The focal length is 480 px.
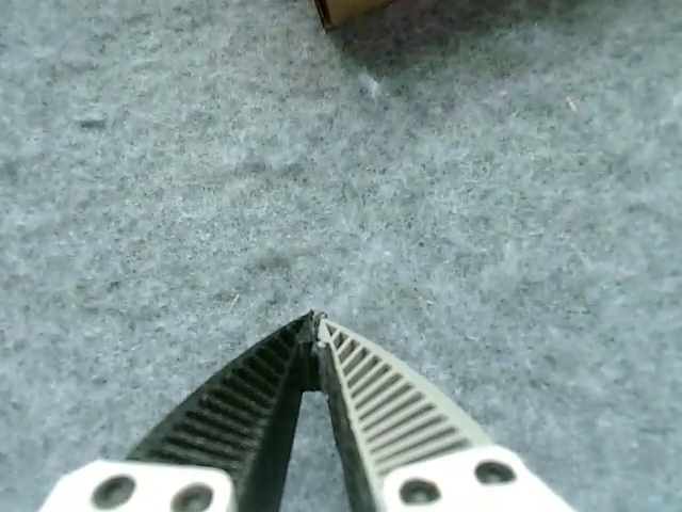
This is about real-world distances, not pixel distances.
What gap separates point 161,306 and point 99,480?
0.260ft

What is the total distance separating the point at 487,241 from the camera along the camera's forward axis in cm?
13.6

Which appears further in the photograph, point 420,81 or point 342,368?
point 420,81

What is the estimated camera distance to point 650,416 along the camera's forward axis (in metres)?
0.125

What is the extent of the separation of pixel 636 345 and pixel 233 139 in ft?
0.423

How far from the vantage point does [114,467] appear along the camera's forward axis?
75 millimetres

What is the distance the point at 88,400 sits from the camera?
147 millimetres

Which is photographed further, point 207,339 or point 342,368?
point 207,339

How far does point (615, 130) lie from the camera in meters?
0.135

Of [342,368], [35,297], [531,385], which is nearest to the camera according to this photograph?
[342,368]

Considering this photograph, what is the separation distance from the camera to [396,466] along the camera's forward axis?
0.081 m

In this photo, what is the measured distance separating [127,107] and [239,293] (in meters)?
0.073

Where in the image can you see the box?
(353, 12)

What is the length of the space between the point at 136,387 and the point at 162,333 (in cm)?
1.8

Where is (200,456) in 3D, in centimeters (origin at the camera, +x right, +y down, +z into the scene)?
(-2.4, 3.4, 8.3)

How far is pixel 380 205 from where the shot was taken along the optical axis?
14.2 cm

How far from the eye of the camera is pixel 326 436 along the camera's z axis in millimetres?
136

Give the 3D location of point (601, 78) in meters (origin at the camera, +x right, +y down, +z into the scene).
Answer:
(0.074, -0.051, 0.138)
